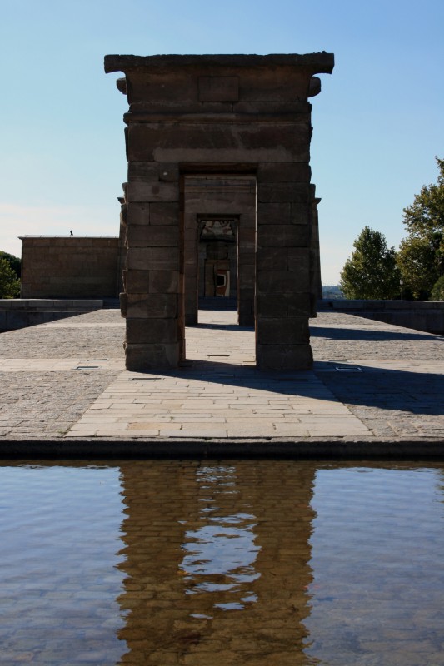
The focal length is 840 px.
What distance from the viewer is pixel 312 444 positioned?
22.2ft

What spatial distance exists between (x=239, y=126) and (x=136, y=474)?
721cm

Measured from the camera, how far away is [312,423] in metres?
7.73

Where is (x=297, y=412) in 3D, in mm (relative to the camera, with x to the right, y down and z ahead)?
(753, 790, 8383)

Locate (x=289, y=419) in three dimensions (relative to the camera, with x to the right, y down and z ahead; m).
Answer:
(0.64, 0.81, 7.95)

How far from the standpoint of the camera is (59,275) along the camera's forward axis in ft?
119

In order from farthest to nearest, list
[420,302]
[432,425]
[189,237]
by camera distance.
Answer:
[420,302] → [189,237] → [432,425]

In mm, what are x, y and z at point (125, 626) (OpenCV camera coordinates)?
(-385, 1170, 3363)

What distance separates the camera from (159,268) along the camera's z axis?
12195 mm

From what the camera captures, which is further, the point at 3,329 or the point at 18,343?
the point at 3,329

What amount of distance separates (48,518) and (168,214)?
7749mm

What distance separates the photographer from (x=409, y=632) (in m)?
3.30

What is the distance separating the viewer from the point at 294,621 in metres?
3.43

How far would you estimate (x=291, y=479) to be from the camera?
6.00 m

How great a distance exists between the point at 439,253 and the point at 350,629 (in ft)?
168

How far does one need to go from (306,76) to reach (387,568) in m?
9.32

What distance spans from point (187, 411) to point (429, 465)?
265 cm

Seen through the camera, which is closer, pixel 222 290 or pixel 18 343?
pixel 18 343

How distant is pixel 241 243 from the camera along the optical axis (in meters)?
22.6

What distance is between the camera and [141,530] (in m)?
4.70

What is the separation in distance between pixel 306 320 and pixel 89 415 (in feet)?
16.7

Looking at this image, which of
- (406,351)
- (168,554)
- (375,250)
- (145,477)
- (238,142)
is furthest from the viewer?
(375,250)

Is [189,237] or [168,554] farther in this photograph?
[189,237]
